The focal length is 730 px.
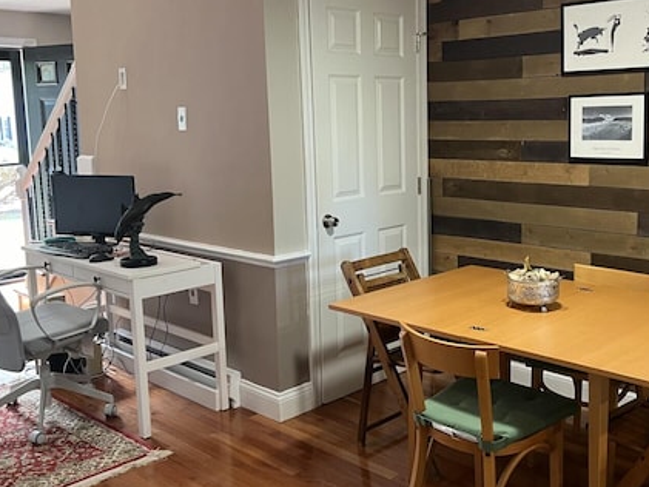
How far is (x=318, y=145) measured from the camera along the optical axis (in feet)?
11.7

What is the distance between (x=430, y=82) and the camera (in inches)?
158

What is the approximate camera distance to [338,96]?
3.62m

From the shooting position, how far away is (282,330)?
3.54 metres

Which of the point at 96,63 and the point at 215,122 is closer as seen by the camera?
the point at 215,122

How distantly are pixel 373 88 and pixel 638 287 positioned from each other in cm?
165

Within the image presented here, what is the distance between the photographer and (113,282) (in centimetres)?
345

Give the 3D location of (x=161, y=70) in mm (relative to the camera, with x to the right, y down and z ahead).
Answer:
(-861, -919, 3923)

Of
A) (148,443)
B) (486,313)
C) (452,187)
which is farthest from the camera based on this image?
(452,187)

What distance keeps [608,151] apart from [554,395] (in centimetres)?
133

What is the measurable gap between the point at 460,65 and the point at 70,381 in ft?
8.35

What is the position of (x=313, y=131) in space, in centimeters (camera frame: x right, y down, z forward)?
(-5, -54, 352)

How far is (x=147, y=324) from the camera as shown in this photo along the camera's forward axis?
432 cm

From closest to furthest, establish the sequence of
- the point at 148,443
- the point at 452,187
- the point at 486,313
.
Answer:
the point at 486,313
the point at 148,443
the point at 452,187

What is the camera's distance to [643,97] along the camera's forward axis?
3.11 metres

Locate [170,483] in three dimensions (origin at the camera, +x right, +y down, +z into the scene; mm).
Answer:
(-612, 956, 3009)

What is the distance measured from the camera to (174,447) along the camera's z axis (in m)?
3.32

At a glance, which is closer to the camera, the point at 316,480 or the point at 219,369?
the point at 316,480

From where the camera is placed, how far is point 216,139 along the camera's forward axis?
365cm

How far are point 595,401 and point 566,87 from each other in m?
1.75

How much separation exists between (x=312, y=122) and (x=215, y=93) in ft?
1.67

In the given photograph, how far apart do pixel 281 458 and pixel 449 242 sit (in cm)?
154
